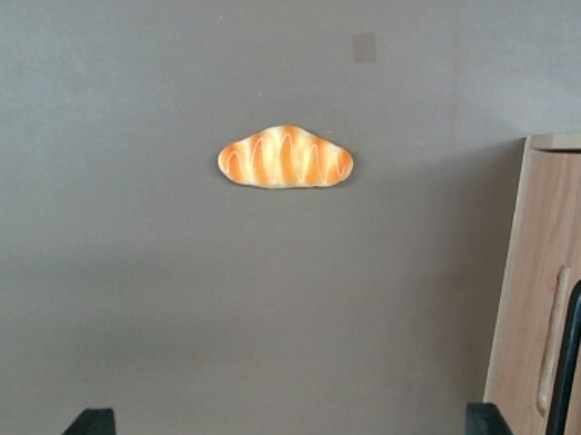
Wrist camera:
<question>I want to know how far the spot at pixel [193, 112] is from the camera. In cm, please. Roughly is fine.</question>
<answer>About 63 centimetres.</answer>
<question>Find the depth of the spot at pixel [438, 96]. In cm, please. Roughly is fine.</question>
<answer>Close to 60 centimetres.</answer>
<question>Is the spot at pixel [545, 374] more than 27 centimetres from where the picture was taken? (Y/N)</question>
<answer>Y</answer>
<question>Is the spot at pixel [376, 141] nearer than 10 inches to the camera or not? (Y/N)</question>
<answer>N</answer>
